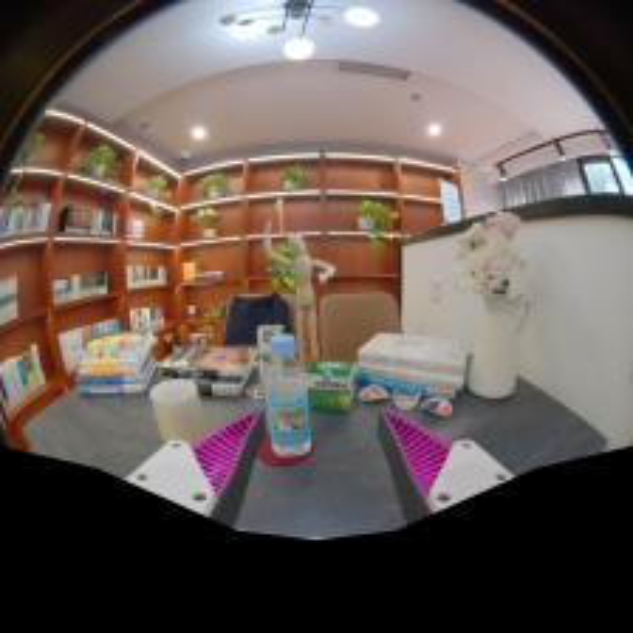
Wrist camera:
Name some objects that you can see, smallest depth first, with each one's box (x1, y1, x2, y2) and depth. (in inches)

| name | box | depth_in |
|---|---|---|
| clear plastic water bottle | [263, 333, 311, 458] | 10.4 |
| white cup | [150, 379, 209, 444] | 11.2 |
| red round coaster | [257, 432, 314, 466] | 12.1 |
| pink white flower bouquet | [452, 212, 526, 297] | 13.9 |
| white flower vase | [466, 297, 528, 398] | 15.2 |
| green tissue box | [305, 359, 356, 413] | 16.5 |
| book | [356, 362, 466, 390] | 16.7 |
| book | [356, 333, 466, 376] | 18.6 |
| wooden mannequin figure | [263, 223, 336, 365] | 20.0 |
| book | [356, 370, 455, 398] | 20.4 |
| beige chair | [319, 291, 401, 362] | 44.3 |
| green potted plant | [195, 172, 229, 198] | 82.5 |
| green potted plant | [280, 164, 308, 192] | 84.2 |
| green potted plant | [192, 206, 218, 237] | 86.0 |
| green potted plant | [356, 201, 398, 252] | 86.3 |
| wooden bookshelf | [0, 110, 461, 449] | 89.6 |
| green potted plant | [266, 243, 297, 294] | 89.8 |
| green potted plant | [201, 300, 226, 342] | 94.9 |

